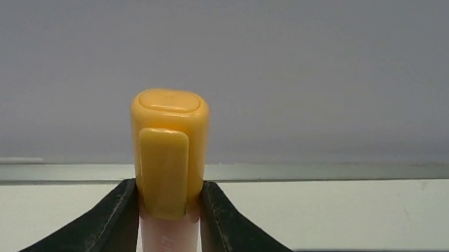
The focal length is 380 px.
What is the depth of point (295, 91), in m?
0.355
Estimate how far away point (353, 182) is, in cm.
41.5
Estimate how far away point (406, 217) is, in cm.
39.2
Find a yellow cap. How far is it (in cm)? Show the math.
Pixel: (170, 118)
Edges: (134, 154), (204, 154)
Size in the image = 204 - 134 = 70 px
Actual size ≈ 2.2 cm
Distance = focal length × actual size / size in the image = 380 × 2.2 / 70 = 11.9 cm
